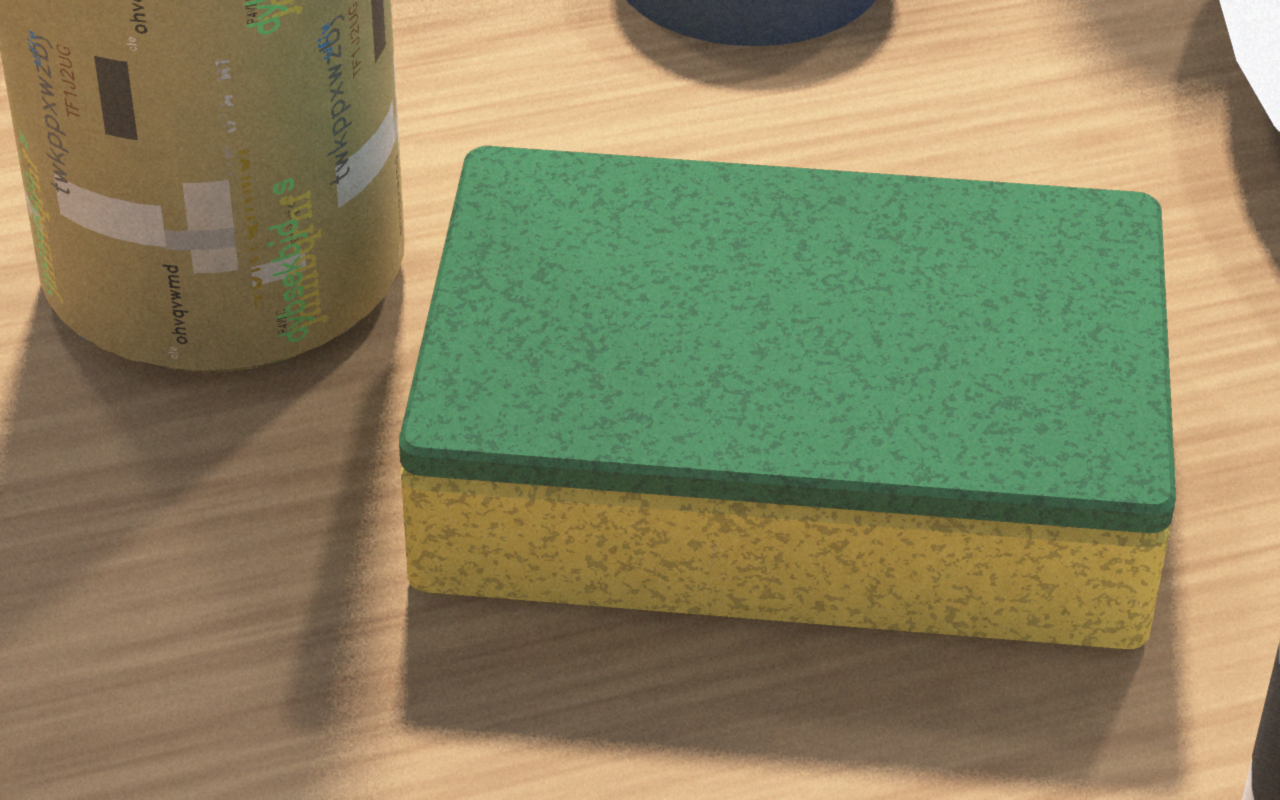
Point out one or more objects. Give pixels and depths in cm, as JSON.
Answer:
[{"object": "sponge", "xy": [795, 397], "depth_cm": 43.3}]

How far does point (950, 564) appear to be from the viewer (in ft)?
1.406

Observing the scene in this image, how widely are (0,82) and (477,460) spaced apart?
167 millimetres

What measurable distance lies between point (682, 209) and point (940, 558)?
76mm

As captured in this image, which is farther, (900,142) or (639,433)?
(900,142)

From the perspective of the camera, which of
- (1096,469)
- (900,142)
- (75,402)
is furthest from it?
(900,142)

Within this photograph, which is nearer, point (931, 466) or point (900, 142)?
point (931, 466)

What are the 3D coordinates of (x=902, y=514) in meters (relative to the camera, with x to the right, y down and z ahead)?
(0.039, 0.017, 0.424)

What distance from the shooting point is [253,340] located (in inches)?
18.58

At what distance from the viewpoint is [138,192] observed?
450 mm

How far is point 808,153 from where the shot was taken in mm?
528

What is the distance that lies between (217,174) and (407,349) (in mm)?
55

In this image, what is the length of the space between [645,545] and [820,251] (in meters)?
0.059

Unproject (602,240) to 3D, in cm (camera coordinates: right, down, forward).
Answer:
(-0.6, -2.5, 45.9)

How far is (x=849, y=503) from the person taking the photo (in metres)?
0.422

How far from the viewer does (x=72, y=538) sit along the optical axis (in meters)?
0.455

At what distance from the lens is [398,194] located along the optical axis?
0.486 m

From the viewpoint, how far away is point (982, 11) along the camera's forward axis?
561mm
